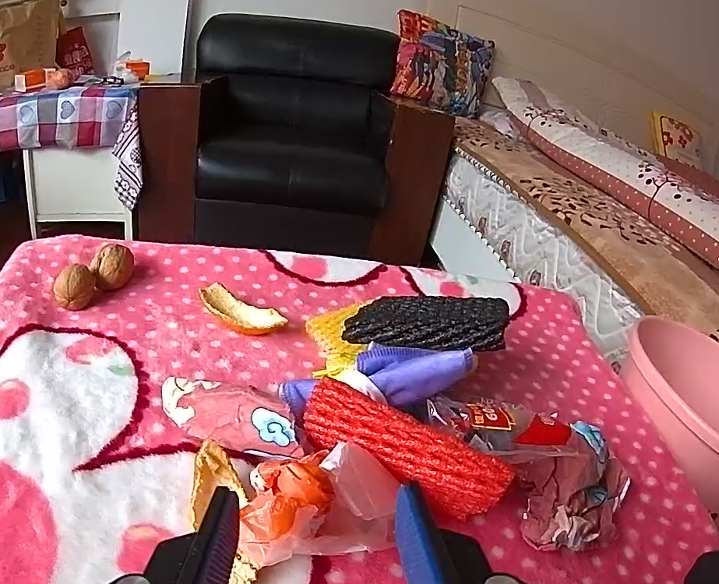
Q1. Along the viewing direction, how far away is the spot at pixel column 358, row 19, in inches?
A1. Somewhere near 69.2 inches.

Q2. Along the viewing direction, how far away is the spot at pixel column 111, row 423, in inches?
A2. Somewhere near 8.9 inches.

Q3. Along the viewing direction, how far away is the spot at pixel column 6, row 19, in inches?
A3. Somewhere near 45.4 inches.

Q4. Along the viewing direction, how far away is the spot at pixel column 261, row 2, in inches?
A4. Somewhere near 66.2 inches.

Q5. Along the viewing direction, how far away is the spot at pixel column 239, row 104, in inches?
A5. Somewhere near 63.1 inches.

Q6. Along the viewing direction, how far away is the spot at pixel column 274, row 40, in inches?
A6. Somewhere near 63.9 inches.

